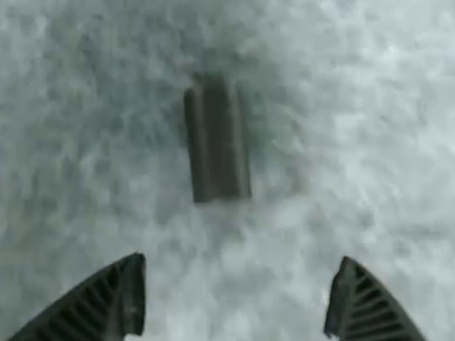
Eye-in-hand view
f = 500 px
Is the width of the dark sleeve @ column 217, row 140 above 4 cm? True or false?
false
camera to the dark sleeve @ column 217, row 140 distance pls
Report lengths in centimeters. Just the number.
15
